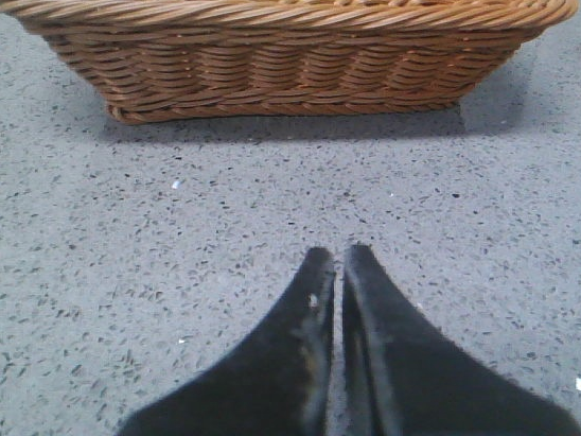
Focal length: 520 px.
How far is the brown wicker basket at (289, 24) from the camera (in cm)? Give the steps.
Real size ≈ 20.0 cm
Endpoints: (23, 24), (550, 24)
Size in the image = 550 - 23 = 527 px
Depth = focal length * real size / size in the image = 520 * 20.0 / 527 = 19.7 cm
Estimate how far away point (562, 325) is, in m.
0.165
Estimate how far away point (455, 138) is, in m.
0.251
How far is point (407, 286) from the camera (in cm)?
17.4
